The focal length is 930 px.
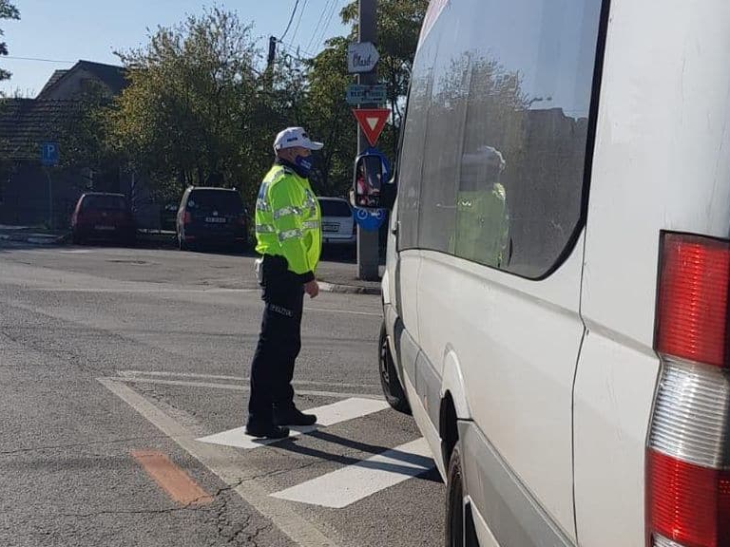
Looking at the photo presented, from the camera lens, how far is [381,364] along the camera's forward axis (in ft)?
21.8

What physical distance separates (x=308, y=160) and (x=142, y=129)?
24.7 meters

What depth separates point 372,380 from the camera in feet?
25.6

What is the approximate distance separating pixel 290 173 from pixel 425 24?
127cm

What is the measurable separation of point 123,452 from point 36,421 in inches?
38.7

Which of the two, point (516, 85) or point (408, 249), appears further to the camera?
point (408, 249)

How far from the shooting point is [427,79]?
4649mm

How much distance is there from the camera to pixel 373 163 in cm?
627

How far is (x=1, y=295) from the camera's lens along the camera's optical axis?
12748mm

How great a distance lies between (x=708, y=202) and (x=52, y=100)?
144ft

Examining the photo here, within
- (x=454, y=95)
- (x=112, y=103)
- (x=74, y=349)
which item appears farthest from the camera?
(x=112, y=103)

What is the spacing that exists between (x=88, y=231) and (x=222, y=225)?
454 cm

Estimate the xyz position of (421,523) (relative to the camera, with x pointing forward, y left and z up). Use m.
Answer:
(4.57, -0.28, -1.23)

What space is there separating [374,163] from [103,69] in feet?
144

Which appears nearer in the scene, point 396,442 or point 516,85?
point 516,85

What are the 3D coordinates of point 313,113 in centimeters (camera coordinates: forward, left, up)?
(3075, 171, 528)

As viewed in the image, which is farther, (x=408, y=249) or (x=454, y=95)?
(x=408, y=249)

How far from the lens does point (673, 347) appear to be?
164 cm

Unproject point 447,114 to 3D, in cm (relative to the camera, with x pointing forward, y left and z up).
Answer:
(386, -34, 66)

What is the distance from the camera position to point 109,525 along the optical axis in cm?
446

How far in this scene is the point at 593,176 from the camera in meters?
2.02

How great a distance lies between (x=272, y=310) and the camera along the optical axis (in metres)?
5.87

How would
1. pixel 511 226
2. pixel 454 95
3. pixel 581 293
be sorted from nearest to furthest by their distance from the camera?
pixel 581 293, pixel 511 226, pixel 454 95
